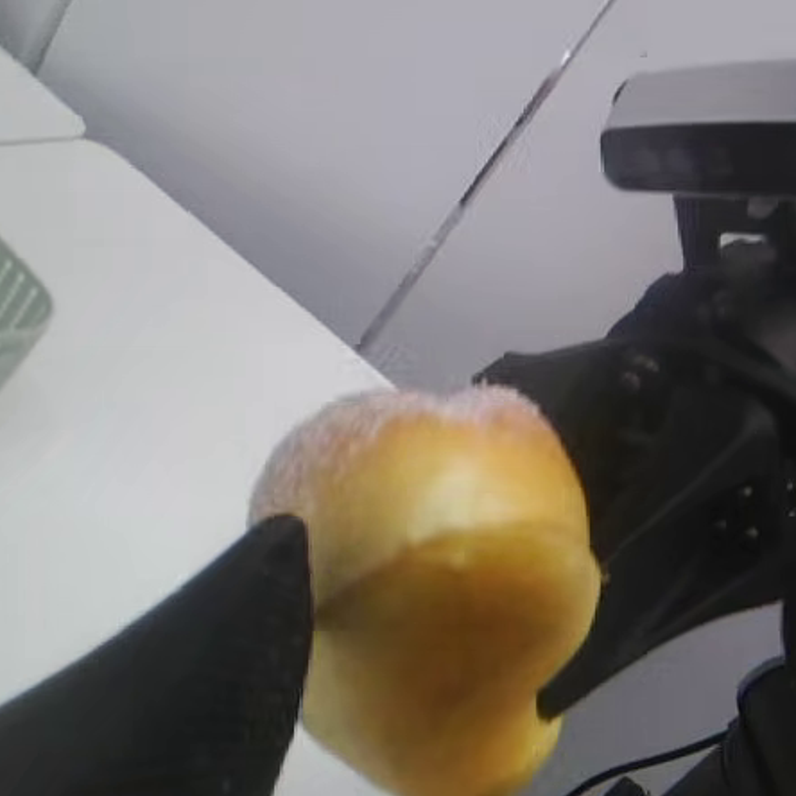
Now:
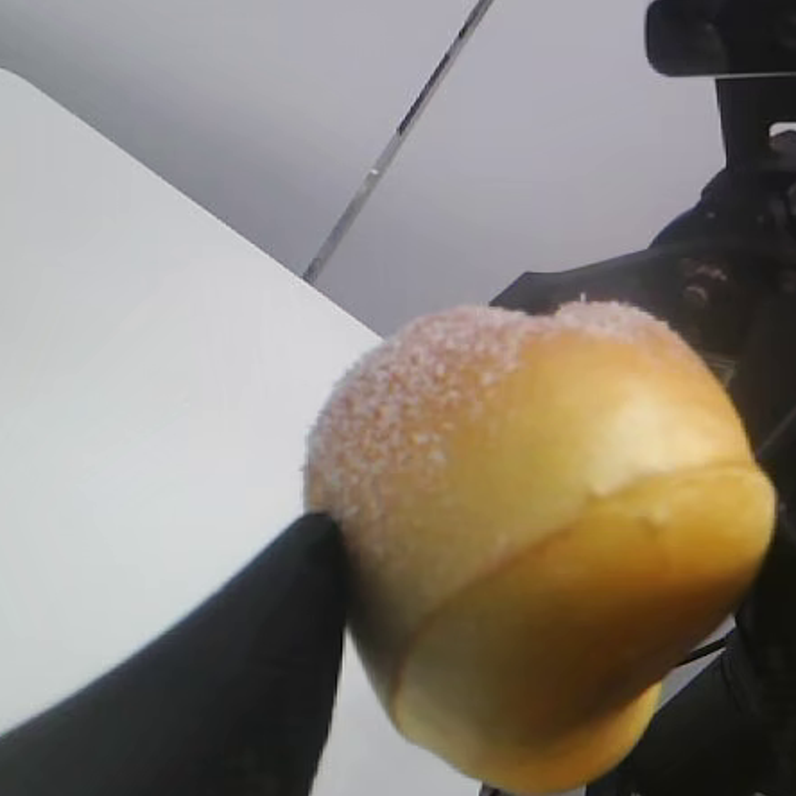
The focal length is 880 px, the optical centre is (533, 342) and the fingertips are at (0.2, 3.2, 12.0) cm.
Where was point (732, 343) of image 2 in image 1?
[653, 426]
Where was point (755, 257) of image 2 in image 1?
[683, 351]
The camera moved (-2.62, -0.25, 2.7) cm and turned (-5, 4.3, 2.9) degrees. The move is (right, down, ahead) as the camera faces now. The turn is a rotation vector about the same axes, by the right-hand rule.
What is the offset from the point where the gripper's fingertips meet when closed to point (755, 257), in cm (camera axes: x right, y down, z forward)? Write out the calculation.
In image 1: (683, 351)
Lens distortion: small
With the camera's turn undone = (683, 351) rotated by (5, -4.3, -2.9) degrees = (614, 268)
Disparity in x = 614 - 755 = -141 px
Pixels from centre = 614 - 533 = 81 px
Depth = (focal length · move right - pixels from centre · move ahead) / disparity = (880 · (-2.62) - 81 · 2.7) / (-141) = (-2305.6 - 218.7) / (-141) = -2524.3 / (-141) = 17.9 cm
Right of the camera = (x - centre x) · depth / focal length = (755 - 533) · 17.9 / 880 = 4.5 cm
Down from the camera = (y - centre y) · depth / focal length = (257 - 342) · 17.9 / 880 = -1.7 cm
From the fingertips = (right, down, depth) - fingertips = (4.5, -1.7, 17.9) - (0.2, 3.2, 12.0) = (4.3, -4.9, 5.9) cm
If I closed now, would that point be between the fingertips? no
